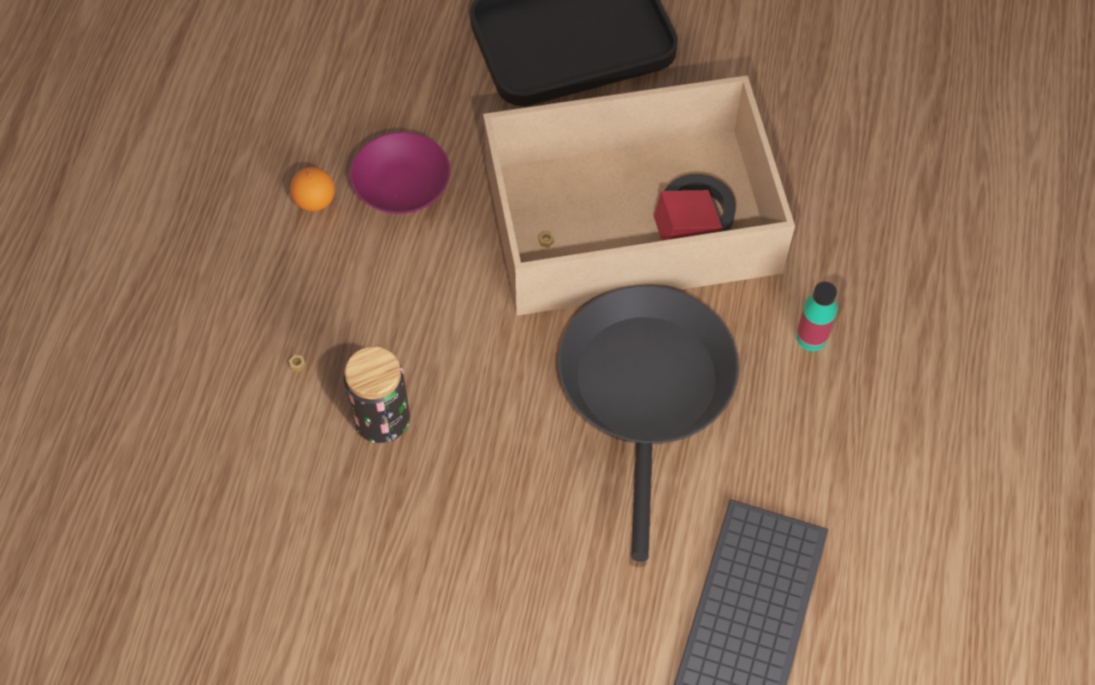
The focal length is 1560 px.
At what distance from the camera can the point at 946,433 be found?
2.07m

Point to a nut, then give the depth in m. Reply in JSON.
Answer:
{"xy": [298, 366], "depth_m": 2.105}

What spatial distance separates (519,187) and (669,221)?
9.89 inches

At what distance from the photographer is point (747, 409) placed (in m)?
2.09

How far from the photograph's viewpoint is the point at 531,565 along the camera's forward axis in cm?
197.7

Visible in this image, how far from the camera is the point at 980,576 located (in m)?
1.97

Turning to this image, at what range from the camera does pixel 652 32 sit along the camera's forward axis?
2.40 m

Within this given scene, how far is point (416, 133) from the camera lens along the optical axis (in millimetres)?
2311

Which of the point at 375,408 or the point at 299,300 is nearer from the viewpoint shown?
the point at 375,408

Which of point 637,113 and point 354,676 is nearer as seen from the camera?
point 354,676

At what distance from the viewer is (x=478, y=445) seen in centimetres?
206.0

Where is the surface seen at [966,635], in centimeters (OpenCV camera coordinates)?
(51.9, 36.3, 193.4)

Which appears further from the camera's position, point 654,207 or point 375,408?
point 654,207

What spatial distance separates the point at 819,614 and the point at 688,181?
655 millimetres

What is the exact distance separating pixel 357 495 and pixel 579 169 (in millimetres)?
595

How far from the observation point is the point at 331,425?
2.07m

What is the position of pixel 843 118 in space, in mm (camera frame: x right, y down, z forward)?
(442, -334, 2328)

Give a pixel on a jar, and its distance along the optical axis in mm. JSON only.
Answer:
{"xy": [376, 394], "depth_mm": 1942}

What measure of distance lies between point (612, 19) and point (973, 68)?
1.825ft
